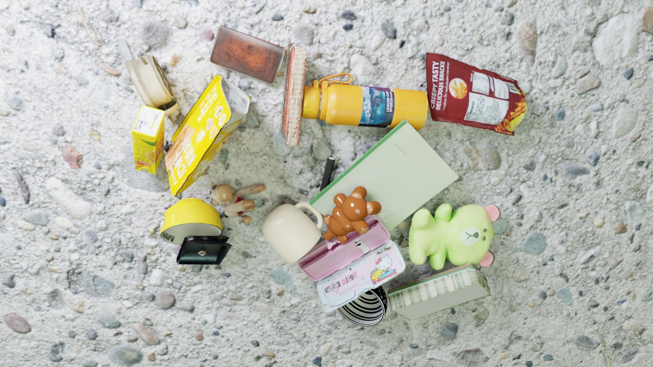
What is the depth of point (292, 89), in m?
0.84
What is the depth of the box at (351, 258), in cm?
98.0
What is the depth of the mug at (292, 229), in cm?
94.9
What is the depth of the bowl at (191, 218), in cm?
91.7
